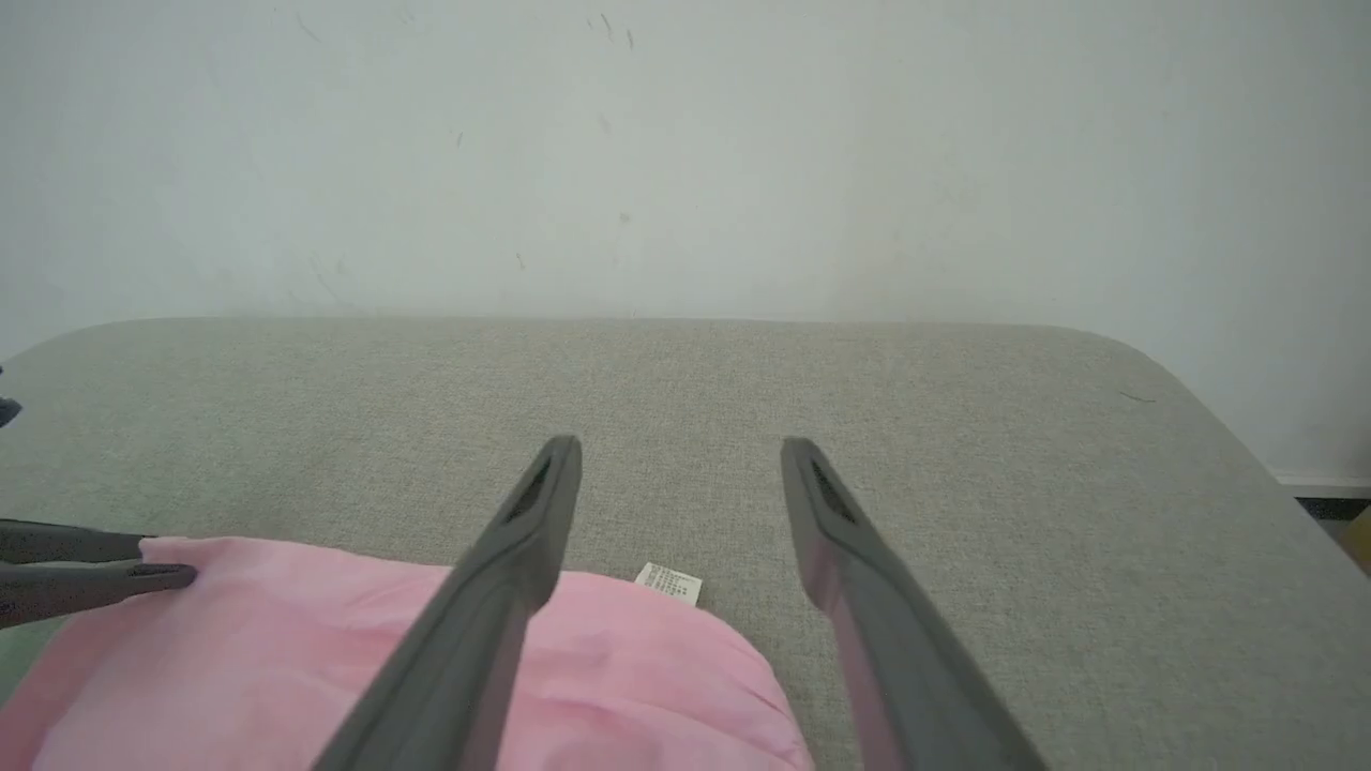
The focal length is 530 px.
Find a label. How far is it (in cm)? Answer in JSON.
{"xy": [668, 584], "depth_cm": 23.4}
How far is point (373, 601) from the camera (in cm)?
22.5
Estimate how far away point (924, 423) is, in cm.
32.0
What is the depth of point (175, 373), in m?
0.411
